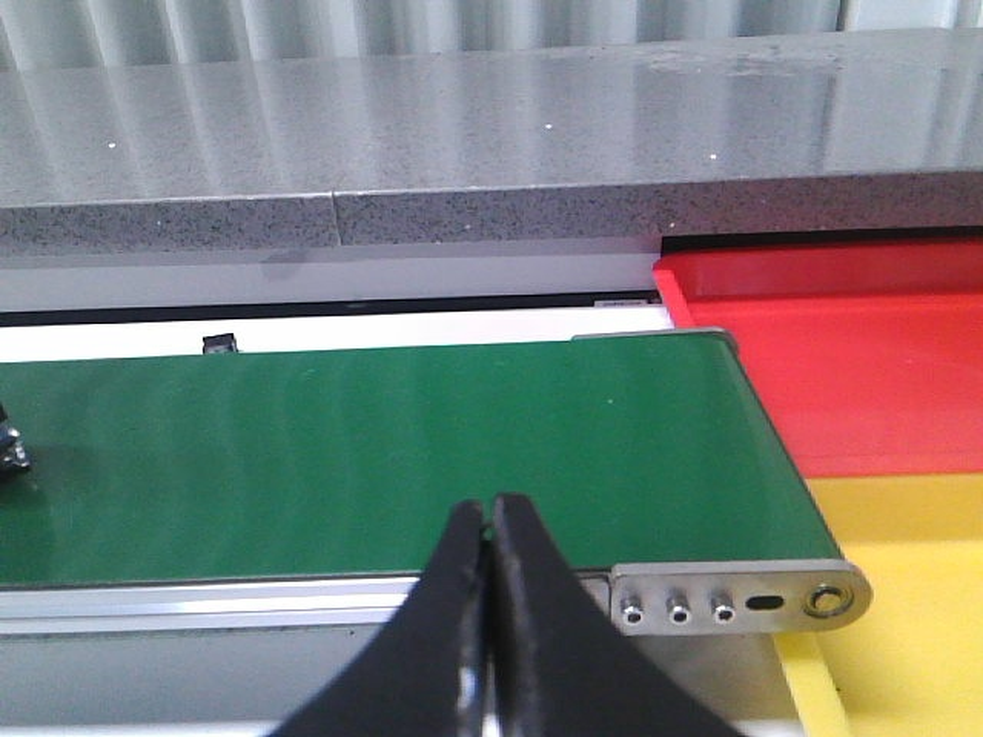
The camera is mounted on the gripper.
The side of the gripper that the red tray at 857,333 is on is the right.
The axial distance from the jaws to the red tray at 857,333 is 14 inches.
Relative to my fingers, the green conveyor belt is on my left.
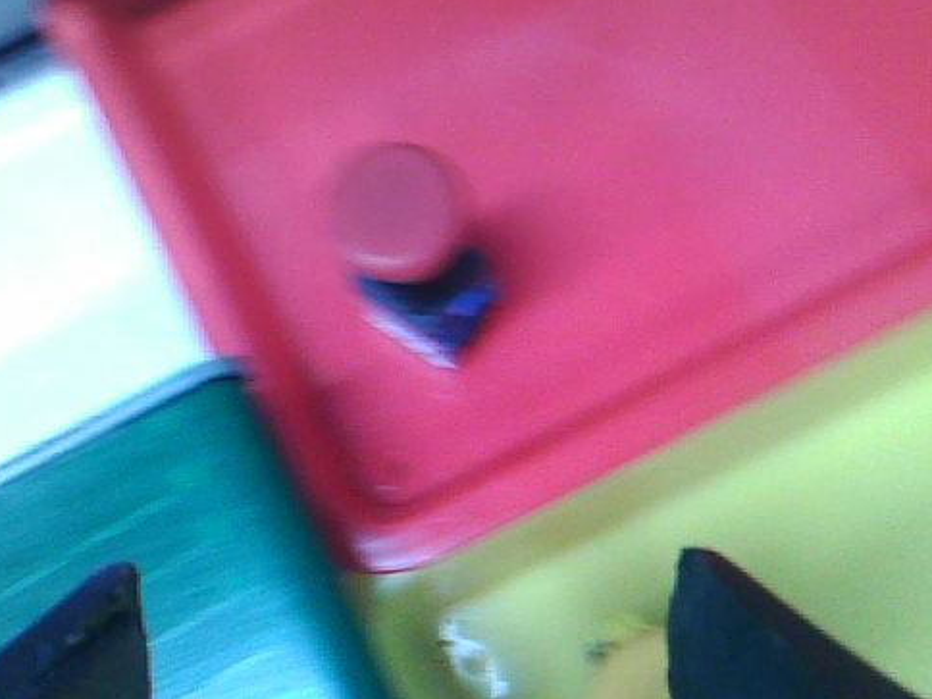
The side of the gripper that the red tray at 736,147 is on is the right.
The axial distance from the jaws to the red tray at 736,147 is 9 inches.
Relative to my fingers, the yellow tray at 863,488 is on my right.
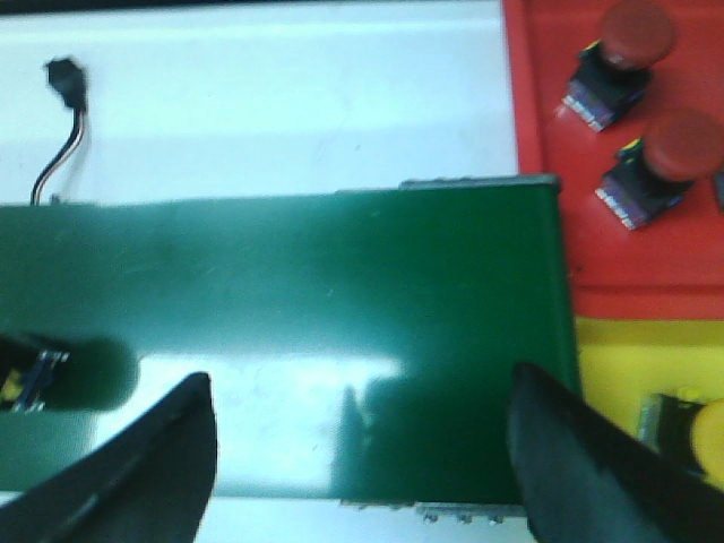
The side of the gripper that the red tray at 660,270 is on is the right.
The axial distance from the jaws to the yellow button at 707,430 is 4 inches.
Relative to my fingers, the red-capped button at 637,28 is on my right.
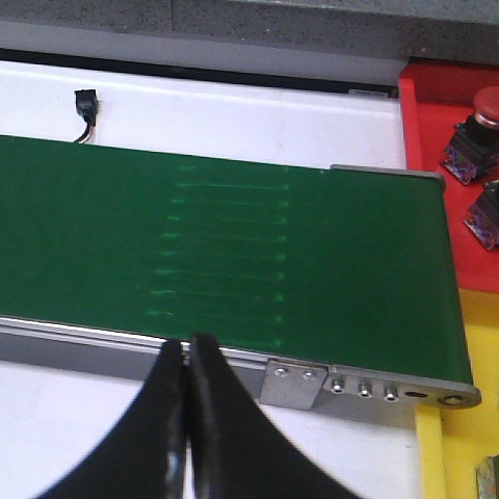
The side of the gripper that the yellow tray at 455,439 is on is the right.
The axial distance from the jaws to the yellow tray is 6 inches.
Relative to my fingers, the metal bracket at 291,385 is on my right.
